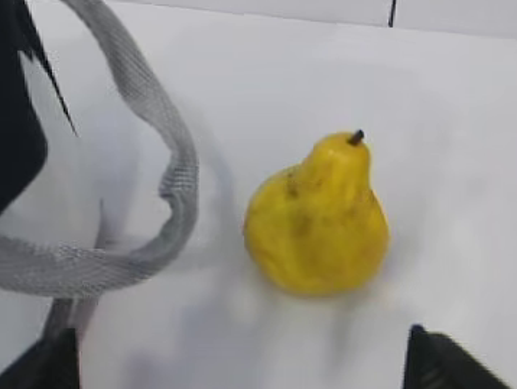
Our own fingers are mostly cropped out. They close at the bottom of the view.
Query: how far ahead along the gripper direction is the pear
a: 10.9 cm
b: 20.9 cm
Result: b
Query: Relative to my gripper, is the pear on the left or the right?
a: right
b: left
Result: a
